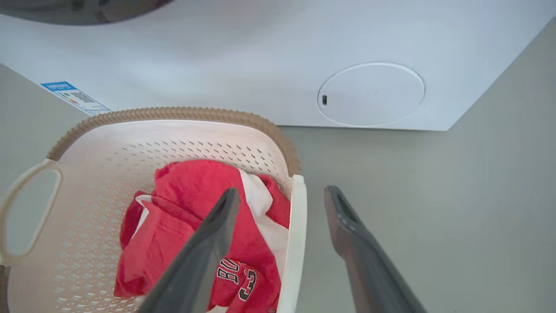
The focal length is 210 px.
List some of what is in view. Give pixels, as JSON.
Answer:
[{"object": "round cover", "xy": [371, 95]}, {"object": "washer", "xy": [217, 57]}]

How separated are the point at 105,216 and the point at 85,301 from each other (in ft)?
0.28

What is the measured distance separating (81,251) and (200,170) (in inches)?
5.91

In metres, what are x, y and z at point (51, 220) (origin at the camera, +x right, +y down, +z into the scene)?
(-0.215, 0.062, 0.194)

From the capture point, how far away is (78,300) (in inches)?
8.07

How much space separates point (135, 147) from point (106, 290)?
0.533 ft

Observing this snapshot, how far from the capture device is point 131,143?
0.22 m

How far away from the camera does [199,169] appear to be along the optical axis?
0.761 ft

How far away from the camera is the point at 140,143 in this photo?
8.83 inches

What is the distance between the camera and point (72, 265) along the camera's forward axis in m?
0.21

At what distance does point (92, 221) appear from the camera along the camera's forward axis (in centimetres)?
22.8

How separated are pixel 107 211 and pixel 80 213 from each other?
0.084 feet

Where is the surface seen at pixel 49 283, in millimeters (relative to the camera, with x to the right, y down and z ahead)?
(-214, 120, 187)

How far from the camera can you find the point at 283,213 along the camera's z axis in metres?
0.21

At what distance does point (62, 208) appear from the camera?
0.666 feet
